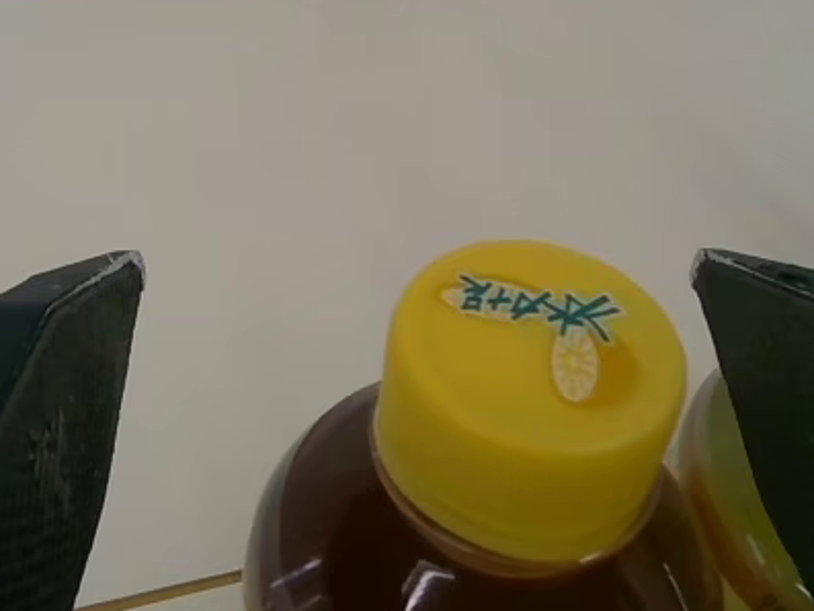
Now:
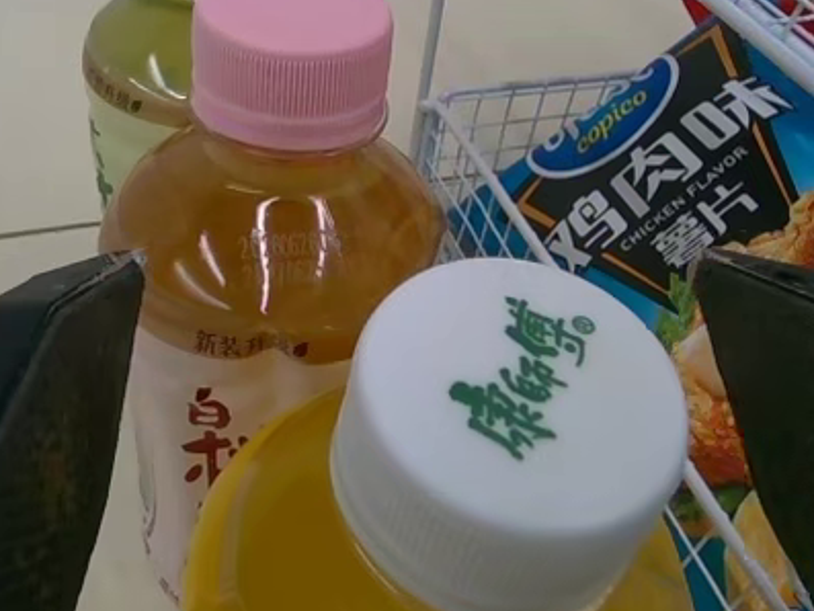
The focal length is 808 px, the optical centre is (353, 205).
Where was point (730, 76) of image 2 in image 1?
out of view
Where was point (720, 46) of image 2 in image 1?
out of view
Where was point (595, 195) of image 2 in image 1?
out of view
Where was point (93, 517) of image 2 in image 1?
on the gripper
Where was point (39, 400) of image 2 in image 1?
on the gripper
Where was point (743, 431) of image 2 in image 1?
on the gripper
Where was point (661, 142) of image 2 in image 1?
out of view
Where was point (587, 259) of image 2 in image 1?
out of view
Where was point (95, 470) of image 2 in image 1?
on the gripper
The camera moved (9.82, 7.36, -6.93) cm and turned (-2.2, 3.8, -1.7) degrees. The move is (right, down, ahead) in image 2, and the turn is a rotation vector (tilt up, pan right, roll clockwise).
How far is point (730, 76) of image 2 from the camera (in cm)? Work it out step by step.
Same point in image 1: out of view, so can't triangulate
Estimated depth ≈ 21.4 cm
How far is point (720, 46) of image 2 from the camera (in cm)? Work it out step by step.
Same point in image 1: out of view, so can't triangulate
Estimated depth ≈ 22.4 cm
